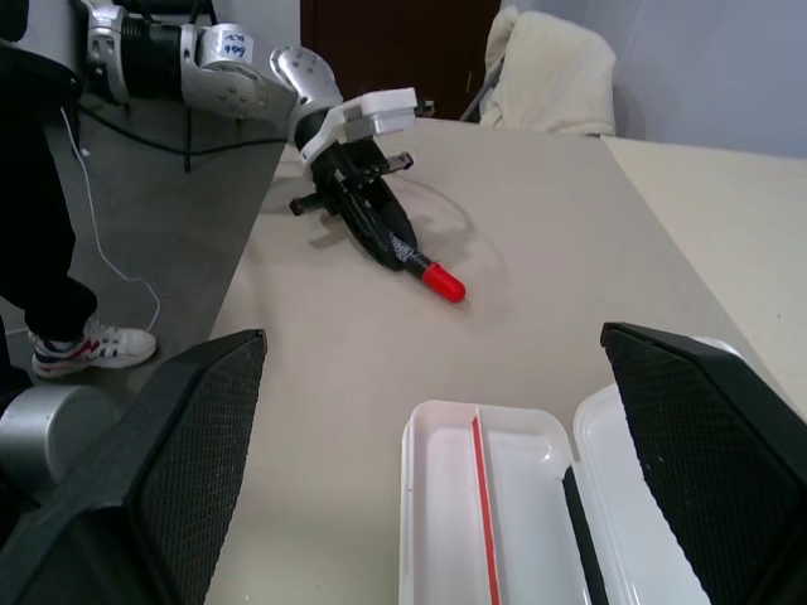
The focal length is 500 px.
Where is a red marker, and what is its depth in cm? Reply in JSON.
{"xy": [419, 265], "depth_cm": 37.3}
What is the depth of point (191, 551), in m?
0.067
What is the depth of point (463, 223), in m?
0.453
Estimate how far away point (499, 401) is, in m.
0.305
